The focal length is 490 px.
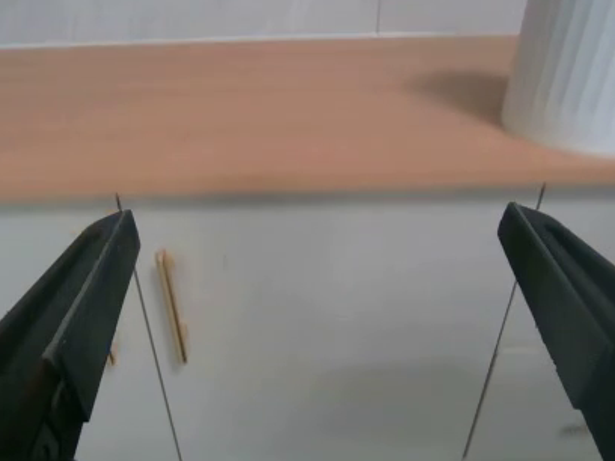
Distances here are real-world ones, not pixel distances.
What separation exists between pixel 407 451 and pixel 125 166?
536 mm

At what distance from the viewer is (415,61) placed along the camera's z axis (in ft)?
2.33

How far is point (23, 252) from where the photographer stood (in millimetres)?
421

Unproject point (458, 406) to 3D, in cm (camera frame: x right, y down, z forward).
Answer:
(19.1, 22.2, 62.0)

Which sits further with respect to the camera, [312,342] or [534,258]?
[312,342]

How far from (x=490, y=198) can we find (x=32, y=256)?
15.85 inches

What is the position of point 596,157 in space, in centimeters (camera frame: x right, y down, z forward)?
(24.3, -6.2, 42.5)

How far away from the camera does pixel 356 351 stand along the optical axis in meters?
0.54

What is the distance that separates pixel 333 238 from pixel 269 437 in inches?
13.33

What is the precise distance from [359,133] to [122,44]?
0.58 metres

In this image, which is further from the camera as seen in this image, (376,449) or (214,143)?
(376,449)

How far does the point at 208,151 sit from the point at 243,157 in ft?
0.12

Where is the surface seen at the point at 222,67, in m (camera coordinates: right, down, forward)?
(-0.120, -0.230, 0.694)

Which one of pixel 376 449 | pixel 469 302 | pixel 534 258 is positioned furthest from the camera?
pixel 376 449

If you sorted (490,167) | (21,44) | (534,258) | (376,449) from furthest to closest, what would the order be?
(21,44)
(376,449)
(490,167)
(534,258)

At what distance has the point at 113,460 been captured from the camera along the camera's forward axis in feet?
2.12

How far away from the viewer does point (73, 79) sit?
65.7 centimetres

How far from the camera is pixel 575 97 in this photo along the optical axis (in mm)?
412

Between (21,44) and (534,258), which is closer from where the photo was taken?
(534,258)

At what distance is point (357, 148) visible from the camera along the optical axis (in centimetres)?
43.8

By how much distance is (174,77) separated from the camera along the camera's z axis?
25.56 inches

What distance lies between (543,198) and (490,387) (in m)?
0.28

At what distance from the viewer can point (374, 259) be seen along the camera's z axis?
461 millimetres
